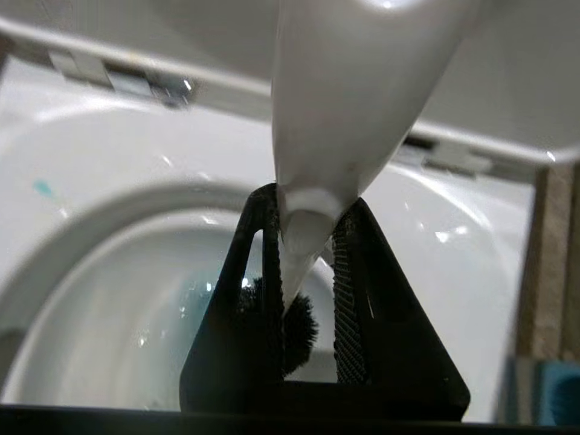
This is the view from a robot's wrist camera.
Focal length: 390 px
Camera distance of pixel x=170, y=183? (Unit: m) Digits only.
=> 0.267
Is pixel x=235, y=38 more than 0.41 m from where the picture was taken? Yes or no?
=> No.
What's the z-distance of pixel x=2, y=101 from the camera? (Unit: m) Digits only.
=> 0.266
